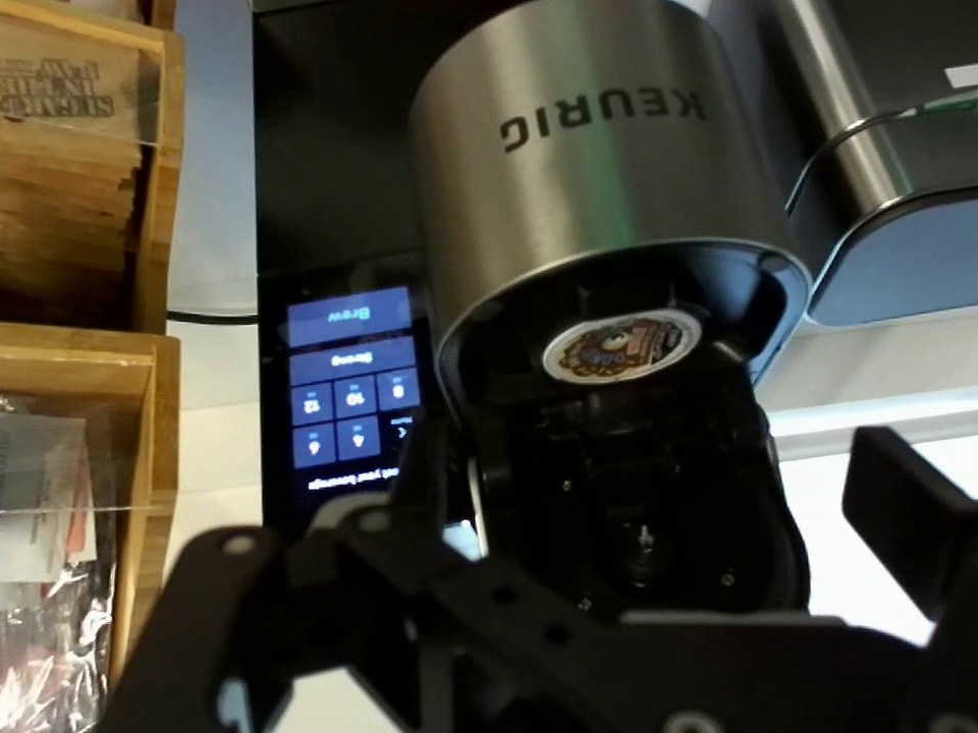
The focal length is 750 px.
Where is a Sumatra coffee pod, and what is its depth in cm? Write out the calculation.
Position in the image: (613, 349)
Edge pixels: (543, 362), (700, 334)
Span in pixels = √((700 − 543)² + (362 − 334)²) = 159 px
Physical span ≈ 5.0 cm
Depth = focal length × physical span ÷ span in pixels = 750 × 5.0 ÷ 159 = 23.6 cm
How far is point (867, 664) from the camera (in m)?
0.089
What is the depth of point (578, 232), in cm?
18.9
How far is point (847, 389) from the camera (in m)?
1.036
